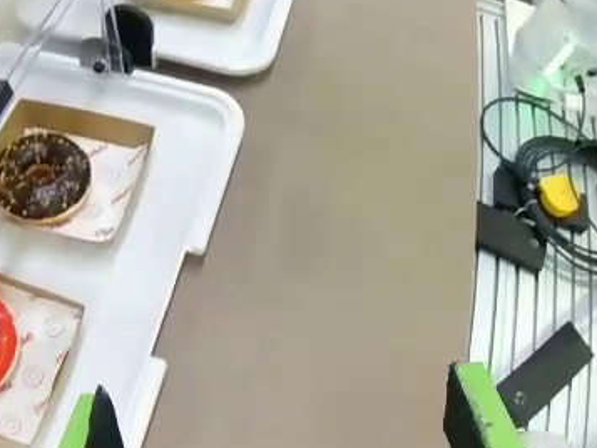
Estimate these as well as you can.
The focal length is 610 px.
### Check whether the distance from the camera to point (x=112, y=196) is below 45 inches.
yes

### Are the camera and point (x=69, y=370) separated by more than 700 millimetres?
no

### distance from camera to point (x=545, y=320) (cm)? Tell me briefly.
Point (x=545, y=320) is at a depth of 73.4 centimetres.

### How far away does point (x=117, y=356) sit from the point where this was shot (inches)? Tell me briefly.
Point (x=117, y=356) appears at a camera distance of 18.4 inches.

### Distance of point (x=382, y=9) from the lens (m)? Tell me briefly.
The camera sees point (x=382, y=9) at a depth of 0.739 metres.

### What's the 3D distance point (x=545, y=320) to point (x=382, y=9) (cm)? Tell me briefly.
In the real scene, point (x=545, y=320) and point (x=382, y=9) are separated by 44.8 centimetres, point to point.

